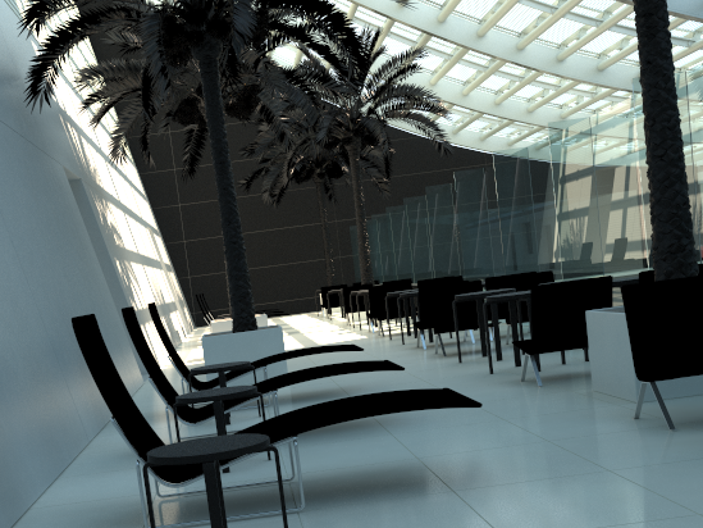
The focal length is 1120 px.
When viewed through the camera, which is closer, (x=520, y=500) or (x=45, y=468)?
(x=520, y=500)

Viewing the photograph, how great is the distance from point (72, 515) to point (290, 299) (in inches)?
1281

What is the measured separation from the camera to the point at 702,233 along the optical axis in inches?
438

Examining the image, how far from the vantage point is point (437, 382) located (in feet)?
36.8

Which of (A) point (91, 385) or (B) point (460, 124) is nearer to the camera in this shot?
(A) point (91, 385)

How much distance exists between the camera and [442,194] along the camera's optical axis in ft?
73.8

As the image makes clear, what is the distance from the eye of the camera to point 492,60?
29963mm

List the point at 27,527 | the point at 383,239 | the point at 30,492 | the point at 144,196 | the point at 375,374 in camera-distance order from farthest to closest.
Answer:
the point at 144,196 → the point at 383,239 → the point at 375,374 → the point at 30,492 → the point at 27,527

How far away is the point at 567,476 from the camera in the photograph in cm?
587

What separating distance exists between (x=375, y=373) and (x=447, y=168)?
2706 centimetres

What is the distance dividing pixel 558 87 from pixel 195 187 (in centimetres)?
1367

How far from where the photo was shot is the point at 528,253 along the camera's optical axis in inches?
663

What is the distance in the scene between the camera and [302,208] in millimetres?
38949

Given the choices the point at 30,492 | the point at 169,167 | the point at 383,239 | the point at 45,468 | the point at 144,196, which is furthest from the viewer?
the point at 169,167

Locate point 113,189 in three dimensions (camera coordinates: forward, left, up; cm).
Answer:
(2388, 508, 160)

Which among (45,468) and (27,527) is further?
(45,468)

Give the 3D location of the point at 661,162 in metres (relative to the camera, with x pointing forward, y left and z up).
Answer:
(8.75, -2.28, 0.73)

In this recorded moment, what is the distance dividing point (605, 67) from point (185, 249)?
1686 centimetres

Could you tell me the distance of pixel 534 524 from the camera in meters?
4.89

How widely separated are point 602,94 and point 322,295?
9.22 metres

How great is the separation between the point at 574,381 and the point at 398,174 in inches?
1166

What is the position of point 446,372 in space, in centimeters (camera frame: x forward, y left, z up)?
(1214, -102, -117)

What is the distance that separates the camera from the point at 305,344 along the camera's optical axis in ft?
67.5
